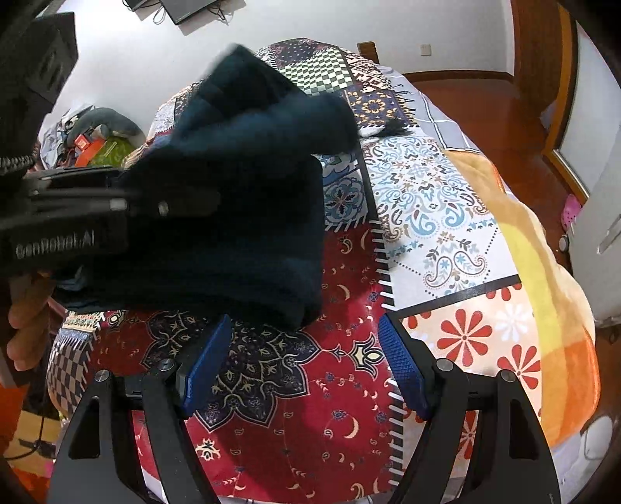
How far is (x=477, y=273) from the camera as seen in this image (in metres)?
0.140

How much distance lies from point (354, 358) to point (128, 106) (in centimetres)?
200.3

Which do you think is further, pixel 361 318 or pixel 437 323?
pixel 361 318

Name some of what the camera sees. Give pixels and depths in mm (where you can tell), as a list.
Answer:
- bedspread (295,407): 125 mm
- pants (241,194)
- orange-yellow blanket (543,271)

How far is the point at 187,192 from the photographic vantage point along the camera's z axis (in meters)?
0.106

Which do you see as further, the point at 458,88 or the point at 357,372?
the point at 458,88

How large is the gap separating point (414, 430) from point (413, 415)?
0.037 feet

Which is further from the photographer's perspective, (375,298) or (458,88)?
(458,88)

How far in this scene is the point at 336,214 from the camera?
256mm

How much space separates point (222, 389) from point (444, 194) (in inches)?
9.21

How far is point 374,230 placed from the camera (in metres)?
0.217

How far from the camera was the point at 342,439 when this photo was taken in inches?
4.65

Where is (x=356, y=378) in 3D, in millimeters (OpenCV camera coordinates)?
(38, 86, 153)

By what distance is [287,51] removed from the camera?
496mm

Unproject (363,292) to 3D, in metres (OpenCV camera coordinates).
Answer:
(0.052, 0.030, 0.200)

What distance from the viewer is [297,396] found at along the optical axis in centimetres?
13.1

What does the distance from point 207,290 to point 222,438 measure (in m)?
0.090

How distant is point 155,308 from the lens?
146mm
